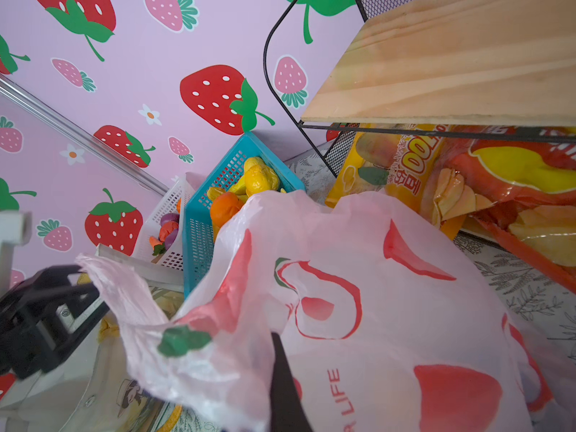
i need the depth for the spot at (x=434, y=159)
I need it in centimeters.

25.9 centimeters

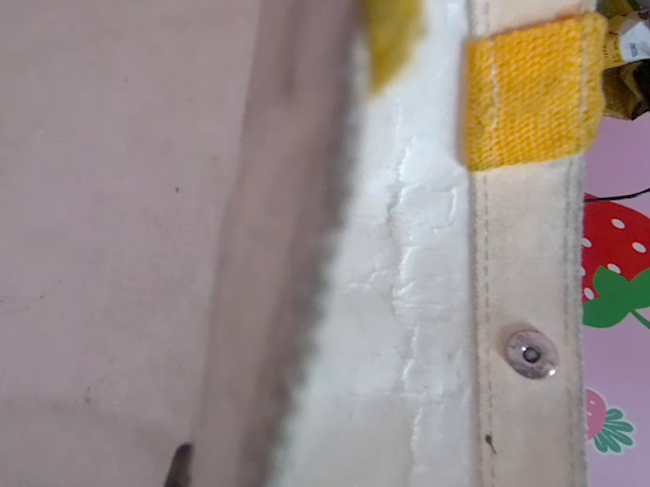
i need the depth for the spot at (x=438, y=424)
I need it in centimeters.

15.8 centimeters

